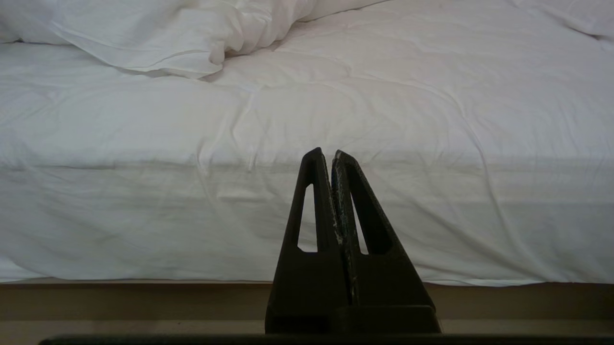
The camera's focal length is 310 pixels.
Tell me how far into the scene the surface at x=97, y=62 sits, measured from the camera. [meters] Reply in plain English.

The camera is separated from the surface at x=97, y=62 by 0.560 m.

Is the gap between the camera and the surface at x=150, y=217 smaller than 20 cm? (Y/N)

N

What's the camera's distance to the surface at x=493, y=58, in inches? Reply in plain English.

The camera sees the surface at x=493, y=58 at a depth of 22.1 in.

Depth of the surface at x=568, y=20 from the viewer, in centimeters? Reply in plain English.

In this image, the depth of the surface at x=568, y=20 is roughly 68.1 cm.

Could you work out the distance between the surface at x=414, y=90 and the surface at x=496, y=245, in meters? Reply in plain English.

The direct distance between the surface at x=414, y=90 and the surface at x=496, y=245 works out to 0.250 m.

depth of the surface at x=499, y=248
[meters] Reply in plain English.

In this image, the depth of the surface at x=499, y=248 is roughly 0.442 m.

